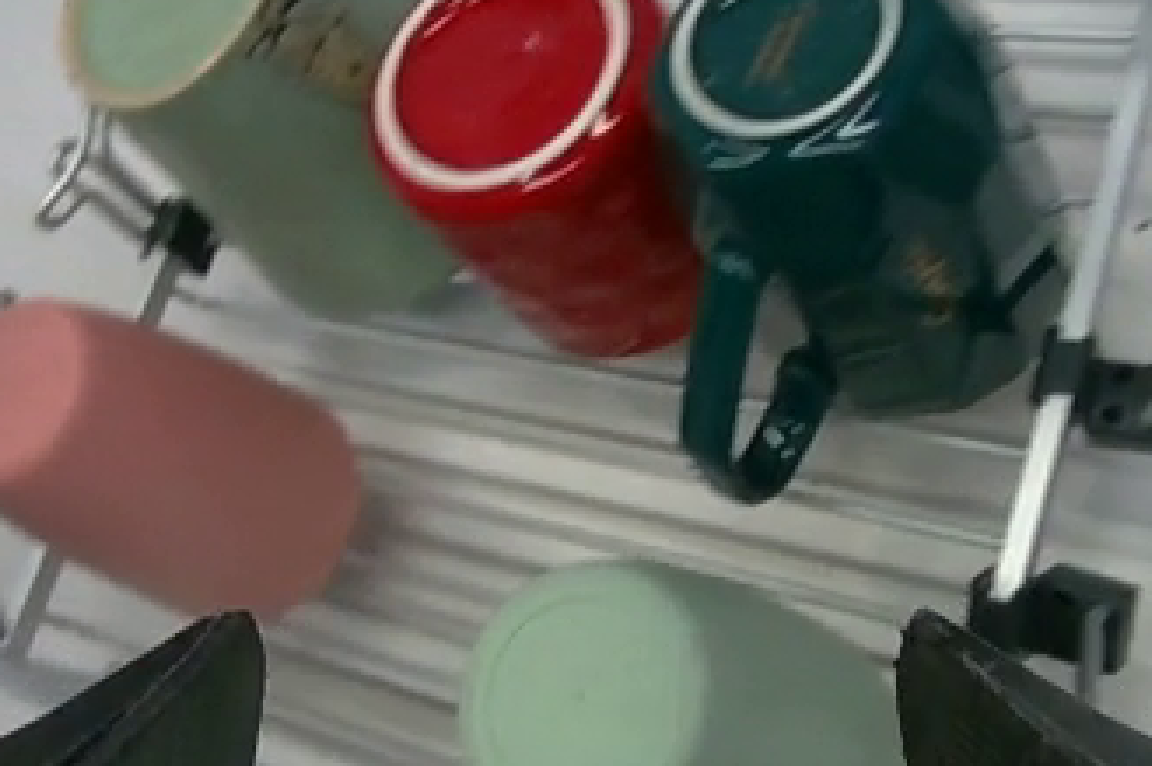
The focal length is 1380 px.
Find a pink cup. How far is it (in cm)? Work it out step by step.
Pixel: (162, 463)
Endpoints: (93, 567), (199, 346)
Size in the image = √((199 - 93)² + (567 - 346)²) = 245 px
Physical size ≈ 6.5 cm
Depth = focal length · physical size / size in the image = 1380 · 6.5 / 245 = 36.6 cm
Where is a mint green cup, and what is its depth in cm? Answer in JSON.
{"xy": [691, 743], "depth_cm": 24.2}
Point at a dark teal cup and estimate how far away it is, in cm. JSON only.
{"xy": [842, 110], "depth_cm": 25.9}
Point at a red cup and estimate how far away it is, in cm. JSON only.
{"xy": [512, 131], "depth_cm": 33.0}
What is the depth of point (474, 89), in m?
0.340
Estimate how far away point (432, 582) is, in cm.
45.4
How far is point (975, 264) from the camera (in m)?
0.297
